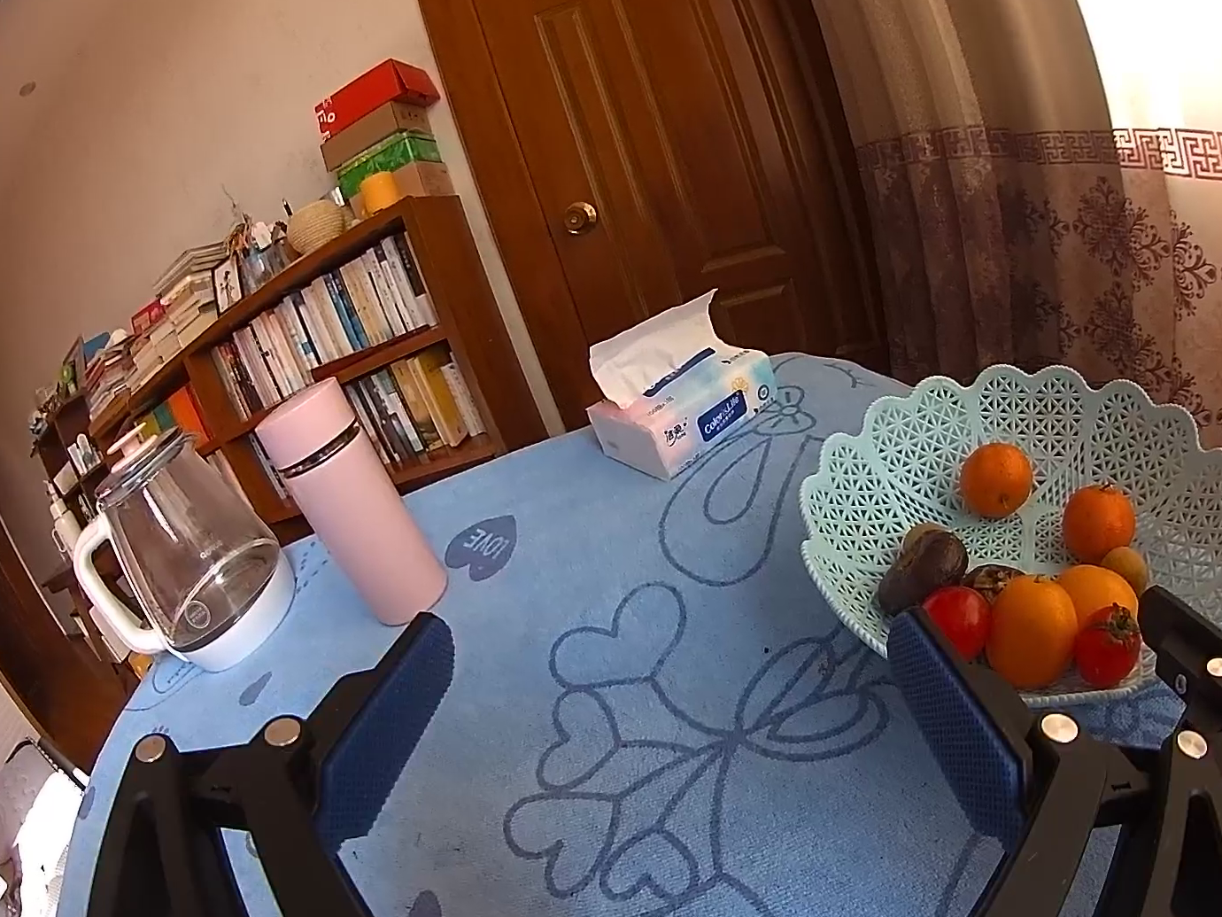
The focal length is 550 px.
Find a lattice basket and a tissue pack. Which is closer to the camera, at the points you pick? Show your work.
Lattice basket: at (924, 451), depth ≈ 28.4 cm
Tissue pack: at (685, 415), depth ≈ 39.0 cm
Depths: 28.4 < 39.0
Answer: lattice basket
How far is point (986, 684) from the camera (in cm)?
7.5
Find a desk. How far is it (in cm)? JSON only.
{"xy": [588, 761], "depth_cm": 20.6}
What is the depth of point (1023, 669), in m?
0.150
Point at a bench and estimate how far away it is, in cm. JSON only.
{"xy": [676, 761], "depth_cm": 19.6}
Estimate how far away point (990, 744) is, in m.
0.064
